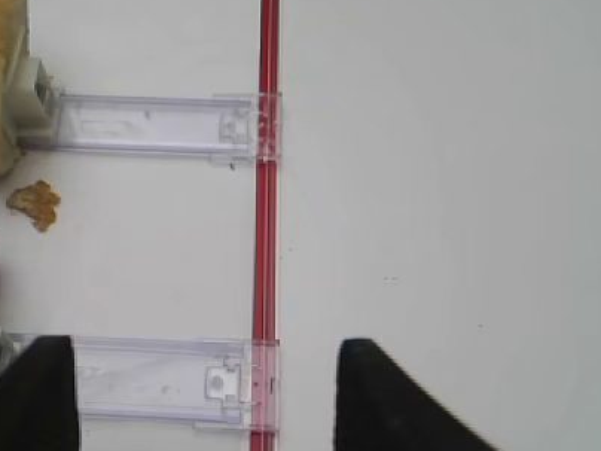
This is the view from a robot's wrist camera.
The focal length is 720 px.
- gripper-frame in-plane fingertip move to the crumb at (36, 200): 8.3 centimeters to the left, 6.1 centimeters down
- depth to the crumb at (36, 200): 35.9 centimeters
